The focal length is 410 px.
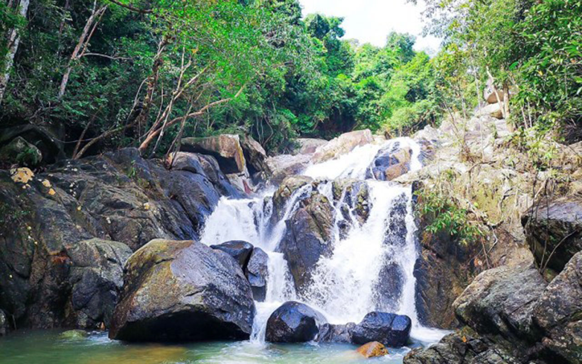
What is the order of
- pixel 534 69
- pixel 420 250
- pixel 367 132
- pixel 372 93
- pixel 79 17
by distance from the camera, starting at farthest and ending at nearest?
pixel 372 93, pixel 367 132, pixel 79 17, pixel 420 250, pixel 534 69

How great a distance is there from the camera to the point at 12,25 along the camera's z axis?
7.20m

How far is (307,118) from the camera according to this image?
29.7 m

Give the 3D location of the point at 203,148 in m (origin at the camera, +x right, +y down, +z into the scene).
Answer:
(-4.34, -1.65, 20.41)

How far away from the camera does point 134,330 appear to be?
7969 millimetres

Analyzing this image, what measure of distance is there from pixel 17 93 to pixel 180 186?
20.5 ft

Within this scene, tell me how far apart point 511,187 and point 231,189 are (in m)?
12.0

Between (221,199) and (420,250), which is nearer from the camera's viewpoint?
(420,250)

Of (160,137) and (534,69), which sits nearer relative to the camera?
(534,69)

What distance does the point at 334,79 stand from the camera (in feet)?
101

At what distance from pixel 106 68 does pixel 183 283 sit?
33.9ft

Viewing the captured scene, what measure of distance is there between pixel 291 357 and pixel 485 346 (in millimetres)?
3636

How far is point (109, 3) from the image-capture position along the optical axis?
13242mm

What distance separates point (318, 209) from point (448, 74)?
5796mm

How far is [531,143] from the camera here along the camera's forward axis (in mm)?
7801

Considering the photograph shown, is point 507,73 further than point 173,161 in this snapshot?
No

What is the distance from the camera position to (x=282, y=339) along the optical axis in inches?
349

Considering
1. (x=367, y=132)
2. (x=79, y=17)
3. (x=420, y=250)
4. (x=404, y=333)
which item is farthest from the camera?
(x=367, y=132)

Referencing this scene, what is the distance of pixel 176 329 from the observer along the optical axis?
827 cm

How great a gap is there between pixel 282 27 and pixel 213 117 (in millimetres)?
7792

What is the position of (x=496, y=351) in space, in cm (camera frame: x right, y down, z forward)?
(271, 223, 547)

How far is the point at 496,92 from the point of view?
46.7 feet

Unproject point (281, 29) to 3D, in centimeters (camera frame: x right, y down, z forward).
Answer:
(-38, -597, 1623)
